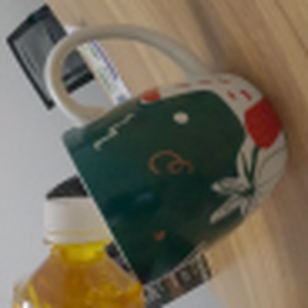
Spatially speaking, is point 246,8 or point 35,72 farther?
point 35,72

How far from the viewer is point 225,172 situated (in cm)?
10.3

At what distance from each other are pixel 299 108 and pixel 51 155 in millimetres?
1593

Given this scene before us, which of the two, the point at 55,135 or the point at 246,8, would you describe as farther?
the point at 55,135

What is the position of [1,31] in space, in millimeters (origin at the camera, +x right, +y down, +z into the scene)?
(-859, -784, 1494)

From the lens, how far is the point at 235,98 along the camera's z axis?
11.4 cm

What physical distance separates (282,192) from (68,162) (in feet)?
5.061

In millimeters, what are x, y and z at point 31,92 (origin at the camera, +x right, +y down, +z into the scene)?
(-674, -373, 1547)

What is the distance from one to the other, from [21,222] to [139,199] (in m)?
1.671

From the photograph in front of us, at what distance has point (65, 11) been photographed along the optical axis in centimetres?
38.6

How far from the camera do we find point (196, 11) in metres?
0.143

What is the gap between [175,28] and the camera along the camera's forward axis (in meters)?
0.172

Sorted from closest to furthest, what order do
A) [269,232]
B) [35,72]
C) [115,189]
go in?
[115,189], [269,232], [35,72]

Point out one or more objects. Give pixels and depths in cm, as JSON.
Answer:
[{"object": "round wooden table", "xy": [292, 28], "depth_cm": 9.2}, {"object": "dark green mug", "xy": [158, 162], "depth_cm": 9.5}]

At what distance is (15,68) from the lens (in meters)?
1.522

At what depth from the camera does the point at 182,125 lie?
3.97 inches

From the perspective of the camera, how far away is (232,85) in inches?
4.72

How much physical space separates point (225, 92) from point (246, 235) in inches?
6.85
